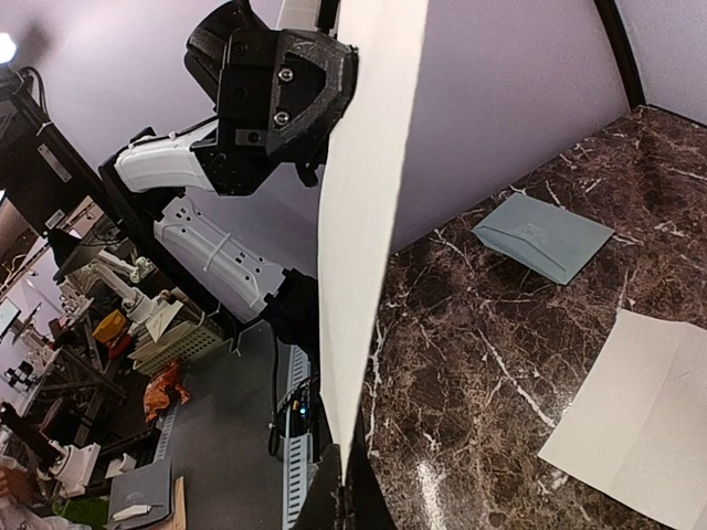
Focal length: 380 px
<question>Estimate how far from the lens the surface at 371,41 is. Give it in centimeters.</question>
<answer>10.1</answer>
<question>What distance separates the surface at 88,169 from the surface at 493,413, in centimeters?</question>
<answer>77.8</answer>
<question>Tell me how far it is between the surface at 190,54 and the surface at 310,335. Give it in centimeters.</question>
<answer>39.3</answer>
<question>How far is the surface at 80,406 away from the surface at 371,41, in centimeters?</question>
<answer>364.1</answer>
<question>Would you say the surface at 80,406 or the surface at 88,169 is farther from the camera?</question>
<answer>surface at 80,406</answer>
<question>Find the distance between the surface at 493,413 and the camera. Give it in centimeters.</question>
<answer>36.0</answer>
